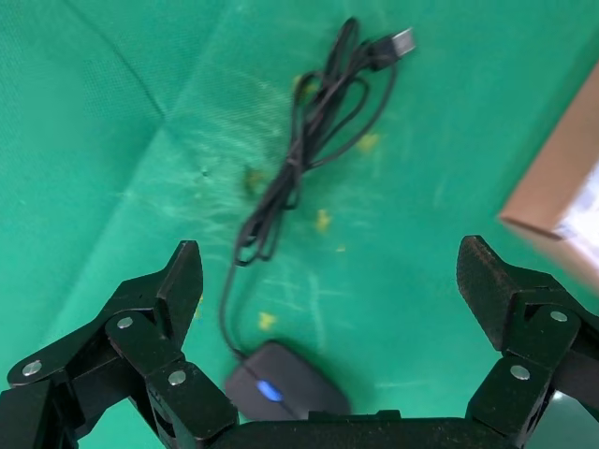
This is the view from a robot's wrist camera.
(1) In this picture, how far from the camera is the surface at column 280, row 264?
1. 80 millimeters
2. 277 millimeters
3. 148 millimeters
4. 43 millimeters
Solution: 2
(2) How far away from the viewer does the surface at column 78, row 83 sit?
1. 208 millimeters
2. 109 millimeters
3. 756 millimeters
4. 397 millimeters
Solution: 1
(3) Tell me the distance between the camera and the surface at column 321, row 32.
1. 240 millimeters
2. 115 millimeters
Solution: 1
(4) At what distance from the camera does the surface at column 387, row 363 appear?
1. 503 millimeters
2. 338 millimeters
Solution: 2
